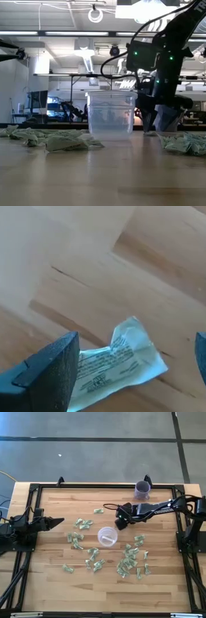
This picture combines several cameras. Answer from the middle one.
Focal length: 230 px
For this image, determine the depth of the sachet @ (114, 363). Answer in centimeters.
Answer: 11.9 centimeters
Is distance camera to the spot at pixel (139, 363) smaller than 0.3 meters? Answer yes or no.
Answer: yes
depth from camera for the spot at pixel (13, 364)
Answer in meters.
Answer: 0.120 meters
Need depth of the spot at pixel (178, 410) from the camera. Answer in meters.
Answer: 0.119 meters
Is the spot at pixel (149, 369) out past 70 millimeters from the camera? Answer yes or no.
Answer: yes
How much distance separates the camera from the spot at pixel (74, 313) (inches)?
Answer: 4.7 inches
